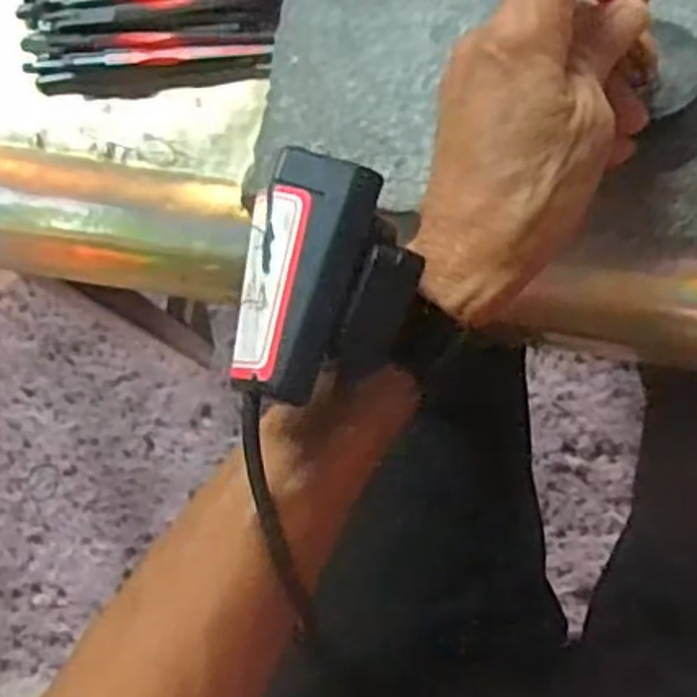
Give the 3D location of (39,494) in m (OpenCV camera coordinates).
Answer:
(-0.323, 0.152, 0.940)

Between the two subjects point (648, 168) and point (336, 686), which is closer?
point (648, 168)

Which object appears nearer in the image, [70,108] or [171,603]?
[171,603]

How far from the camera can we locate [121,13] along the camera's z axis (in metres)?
0.41

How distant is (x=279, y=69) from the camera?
365 mm

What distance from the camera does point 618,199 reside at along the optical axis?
0.35 m

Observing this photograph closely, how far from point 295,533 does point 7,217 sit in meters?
0.25

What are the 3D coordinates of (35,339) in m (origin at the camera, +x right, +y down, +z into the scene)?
(-0.334, -0.010, 0.958)

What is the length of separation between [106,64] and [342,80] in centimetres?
12.5

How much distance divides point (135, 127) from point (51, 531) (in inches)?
24.70

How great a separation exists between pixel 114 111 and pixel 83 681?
0.886 ft

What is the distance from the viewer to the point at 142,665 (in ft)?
0.83

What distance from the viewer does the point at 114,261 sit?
0.43 metres

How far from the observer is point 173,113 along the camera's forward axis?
42.2 cm

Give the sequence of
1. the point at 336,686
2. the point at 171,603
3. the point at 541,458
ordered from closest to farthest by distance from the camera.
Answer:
the point at 171,603, the point at 336,686, the point at 541,458

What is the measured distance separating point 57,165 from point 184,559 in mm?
232

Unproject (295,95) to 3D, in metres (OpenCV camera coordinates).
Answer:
(-0.021, -0.101, 0.361)

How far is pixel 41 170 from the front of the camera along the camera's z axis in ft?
1.39

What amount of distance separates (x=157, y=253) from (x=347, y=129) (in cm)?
12.5

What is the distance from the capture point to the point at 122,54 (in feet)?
1.36

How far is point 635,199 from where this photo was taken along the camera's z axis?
35.1 centimetres

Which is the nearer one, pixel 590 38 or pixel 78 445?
pixel 590 38

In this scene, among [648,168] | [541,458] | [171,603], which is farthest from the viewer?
[541,458]
